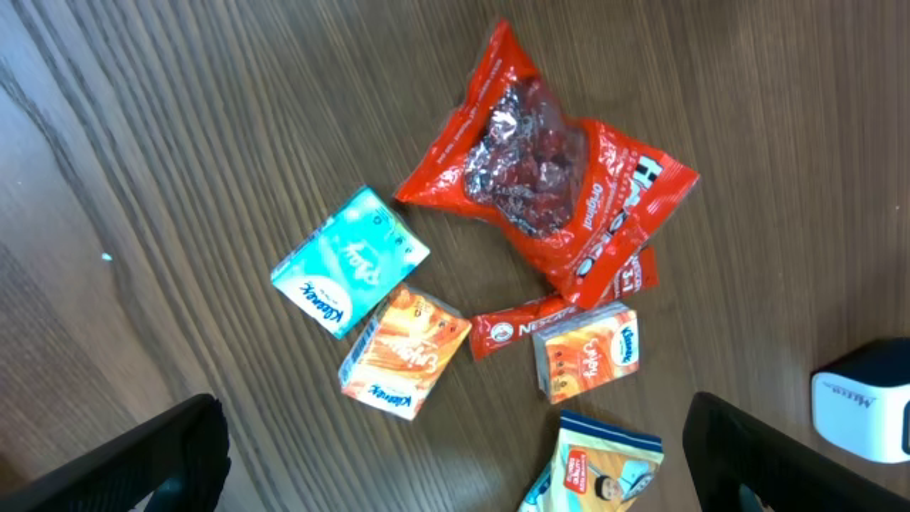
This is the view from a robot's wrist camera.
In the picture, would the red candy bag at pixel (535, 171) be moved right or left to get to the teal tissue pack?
left
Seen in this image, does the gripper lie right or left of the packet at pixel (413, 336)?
right
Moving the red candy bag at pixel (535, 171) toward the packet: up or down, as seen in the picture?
down
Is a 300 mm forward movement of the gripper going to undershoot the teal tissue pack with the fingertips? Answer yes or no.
no
